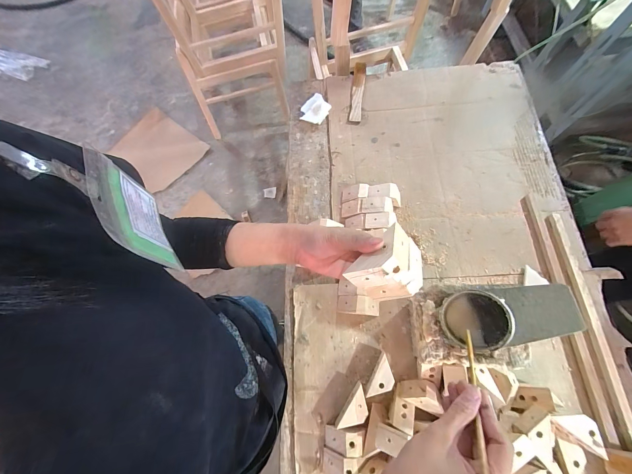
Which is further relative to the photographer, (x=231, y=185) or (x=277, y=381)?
(x=231, y=185)

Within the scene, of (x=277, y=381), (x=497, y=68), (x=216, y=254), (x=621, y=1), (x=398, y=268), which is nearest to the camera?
(x=398, y=268)

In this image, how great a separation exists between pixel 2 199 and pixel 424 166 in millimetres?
692

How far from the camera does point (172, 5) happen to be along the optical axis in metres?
1.461

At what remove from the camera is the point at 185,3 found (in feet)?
4.823

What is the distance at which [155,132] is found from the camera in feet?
6.203

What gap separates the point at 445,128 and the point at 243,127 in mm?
1562

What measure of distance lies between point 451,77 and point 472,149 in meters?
0.249

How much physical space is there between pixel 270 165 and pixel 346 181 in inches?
44.37

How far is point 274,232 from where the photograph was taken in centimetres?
36.4

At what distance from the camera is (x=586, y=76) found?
4.911 ft

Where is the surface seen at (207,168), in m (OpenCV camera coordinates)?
(-0.699, -0.441, 1.709)

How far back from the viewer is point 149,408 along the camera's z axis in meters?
0.186

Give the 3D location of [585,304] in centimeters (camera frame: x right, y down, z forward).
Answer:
(53.1, 13.3, 52.4)

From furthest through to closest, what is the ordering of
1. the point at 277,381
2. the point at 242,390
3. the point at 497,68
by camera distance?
1. the point at 497,68
2. the point at 277,381
3. the point at 242,390

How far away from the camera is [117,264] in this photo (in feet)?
0.587

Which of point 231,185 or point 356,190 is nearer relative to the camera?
point 356,190

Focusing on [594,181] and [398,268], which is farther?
[594,181]

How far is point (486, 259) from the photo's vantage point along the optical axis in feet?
1.892

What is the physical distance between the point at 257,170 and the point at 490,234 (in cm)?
139.1

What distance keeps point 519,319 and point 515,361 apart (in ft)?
0.249

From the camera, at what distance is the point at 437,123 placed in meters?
0.709

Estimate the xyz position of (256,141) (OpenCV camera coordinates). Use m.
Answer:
(-0.390, -0.632, 1.756)
